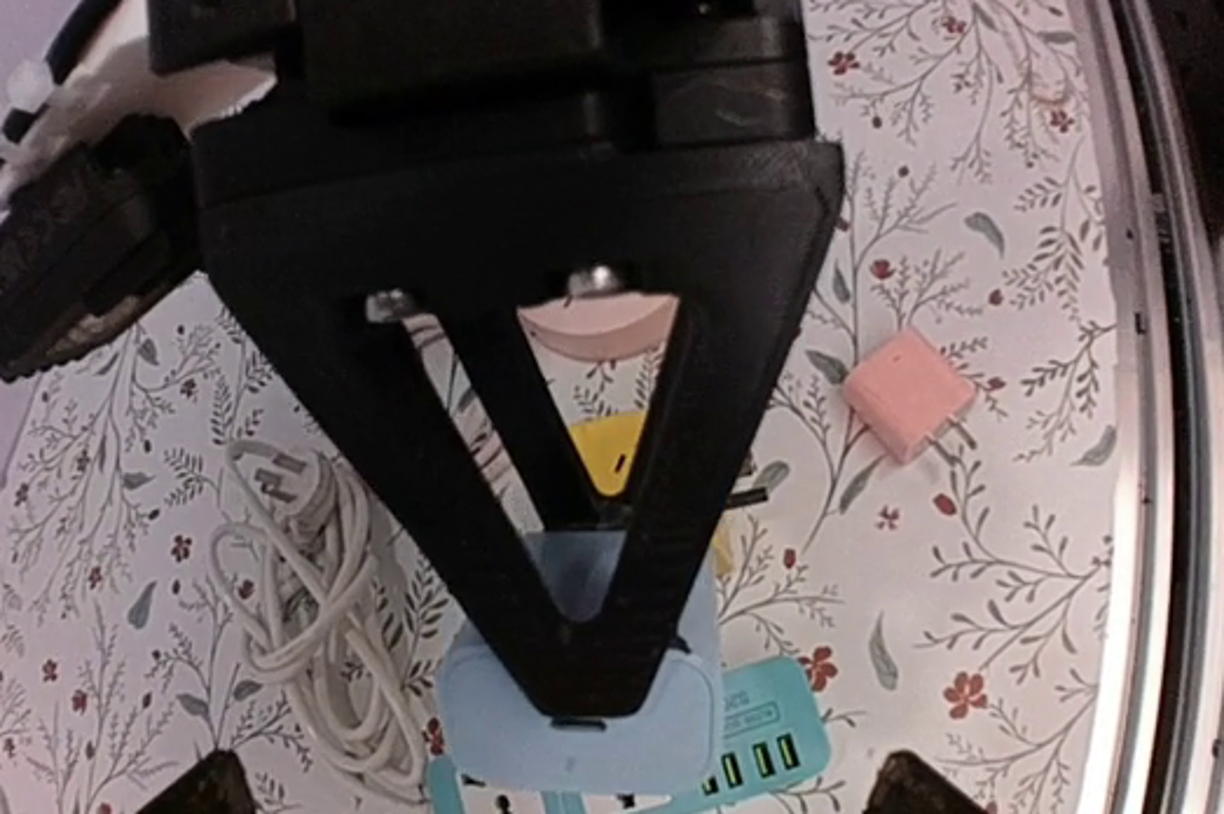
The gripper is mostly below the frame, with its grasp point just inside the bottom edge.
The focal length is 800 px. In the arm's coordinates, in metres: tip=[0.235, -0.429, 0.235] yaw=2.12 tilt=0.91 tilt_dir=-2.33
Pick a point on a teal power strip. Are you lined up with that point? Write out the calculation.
Teal power strip: pixel (775, 752)
Where the gripper would land if lowered vertically: (599, 799)
Gap right in the picture ≈ 0.017 m
Gap up in the picture ≈ 0.003 m
Picture right, in the arm's axes = (cos(yaw), sin(yaw)) = (cos(2.12), sin(2.12)) = (-0.522, 0.853)
Picture up, in the arm's axes = (-sin(yaw), cos(yaw)) = (-0.853, -0.522)
Move = gap right × picture right + gap up × picture up = 0.017 × (-0.522, 0.853) + 0.003 × (-0.853, -0.522) = (-0.011, 0.013) m
Target = tip + move = (0.235, -0.429) + (-0.011, 0.013) = (0.224, -0.416) m
Length of the move = √((-0.011)² + 0.013²) = 0.017 m
Lined up (within 0.02 m)? 0.017 < 0.02, so yes
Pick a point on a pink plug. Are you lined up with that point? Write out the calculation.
Pink plug: pixel (904, 389)
Where the gripper would land if lowered vertically: (599, 799)
Gap right in the picture ≈ 0.080 m
Gap up in the picture ≈ 0.141 m
Picture right, in the arm's axes = (cos(yaw), sin(yaw)) = (cos(2.12), sin(2.12)) = (-0.522, 0.853)
Picture up, in the arm's axes = (-sin(yaw), cos(yaw)) = (-0.853, -0.522)
Move = gap right × picture right + gap up × picture up = 0.080 × (-0.522, 0.853) + 0.141 × (-0.853, -0.522) = (-0.162, -0.005) m
Target = tip + move = (0.235, -0.429) + (-0.162, -0.005) = (0.073, -0.434) m
Length of the move = √((-0.162)² + (-0.005)²) = 0.162 m
Lined up (within 0.02 m)? 0.162 ≥ 0.02, so no
